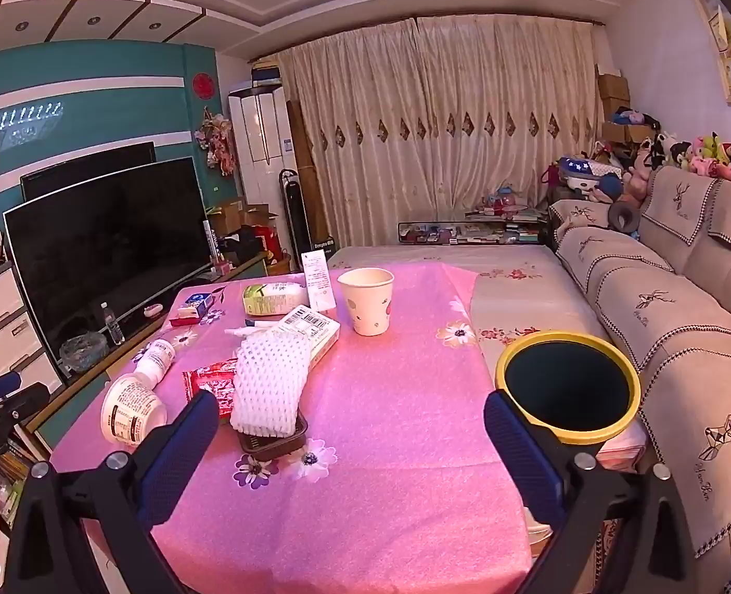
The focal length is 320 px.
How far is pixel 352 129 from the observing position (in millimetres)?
2774

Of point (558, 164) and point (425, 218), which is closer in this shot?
point (558, 164)

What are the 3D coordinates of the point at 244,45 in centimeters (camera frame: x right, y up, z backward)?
(-116.8, 253.3, -228.9)

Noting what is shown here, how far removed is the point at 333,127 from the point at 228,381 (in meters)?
3.037

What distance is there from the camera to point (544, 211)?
2419 millimetres

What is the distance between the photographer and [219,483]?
256 mm

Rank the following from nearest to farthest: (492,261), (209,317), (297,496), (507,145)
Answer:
(297,496), (209,317), (492,261), (507,145)

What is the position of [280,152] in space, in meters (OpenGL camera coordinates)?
(-0.758, 1.312, -2.618)

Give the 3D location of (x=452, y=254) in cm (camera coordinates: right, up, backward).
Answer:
(66.9, 32.9, -237.4)

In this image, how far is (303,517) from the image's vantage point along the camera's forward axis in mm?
223

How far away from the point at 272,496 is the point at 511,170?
9.909ft

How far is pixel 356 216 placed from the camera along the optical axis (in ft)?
10.300

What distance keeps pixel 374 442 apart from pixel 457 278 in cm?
41.4

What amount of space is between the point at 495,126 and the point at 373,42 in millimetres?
1374

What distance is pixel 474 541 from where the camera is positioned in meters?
0.183

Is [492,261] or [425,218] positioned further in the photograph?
[425,218]

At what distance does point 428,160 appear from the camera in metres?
2.796

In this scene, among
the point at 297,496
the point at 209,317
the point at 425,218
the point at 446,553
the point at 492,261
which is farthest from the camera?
the point at 425,218

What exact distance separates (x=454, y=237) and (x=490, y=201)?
569mm

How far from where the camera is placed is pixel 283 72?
103.92 inches

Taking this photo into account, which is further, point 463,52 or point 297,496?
point 463,52

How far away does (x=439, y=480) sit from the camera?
24.4cm

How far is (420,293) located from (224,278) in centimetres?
180.6
